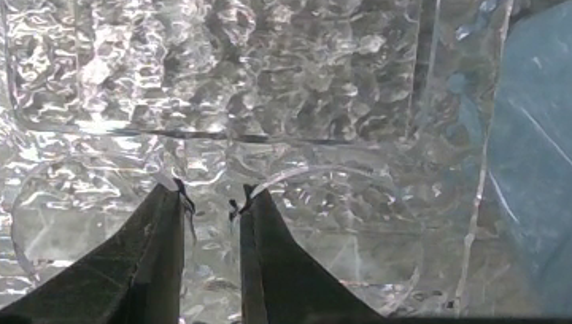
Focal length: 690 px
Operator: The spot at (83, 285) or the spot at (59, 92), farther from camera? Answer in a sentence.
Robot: The spot at (59, 92) is more distant.
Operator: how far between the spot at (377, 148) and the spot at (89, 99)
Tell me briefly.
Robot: Straight line: 60 millimeters.
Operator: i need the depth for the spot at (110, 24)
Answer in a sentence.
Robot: Its depth is about 131 millimeters.
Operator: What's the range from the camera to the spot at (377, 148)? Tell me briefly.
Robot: Maybe 142 millimeters.
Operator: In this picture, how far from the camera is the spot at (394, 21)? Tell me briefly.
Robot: Approximately 131 millimeters.
